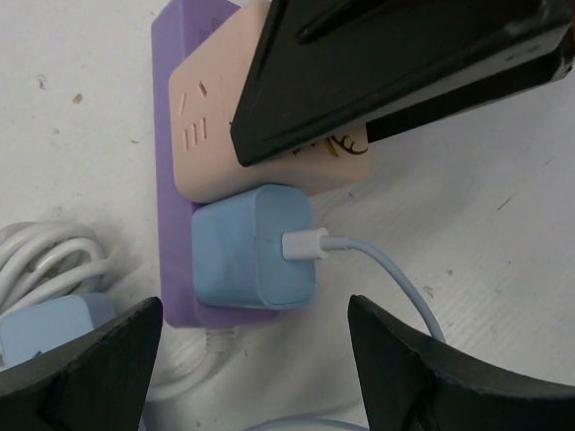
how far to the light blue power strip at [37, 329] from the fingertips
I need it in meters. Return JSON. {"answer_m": 0.099}
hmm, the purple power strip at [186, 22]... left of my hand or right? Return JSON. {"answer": "left"}
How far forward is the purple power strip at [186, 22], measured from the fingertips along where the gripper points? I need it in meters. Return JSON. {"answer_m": 0.117}
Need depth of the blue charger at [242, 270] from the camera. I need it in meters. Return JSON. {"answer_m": 0.132}
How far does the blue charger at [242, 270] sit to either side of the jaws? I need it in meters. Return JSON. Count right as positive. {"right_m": -0.004}
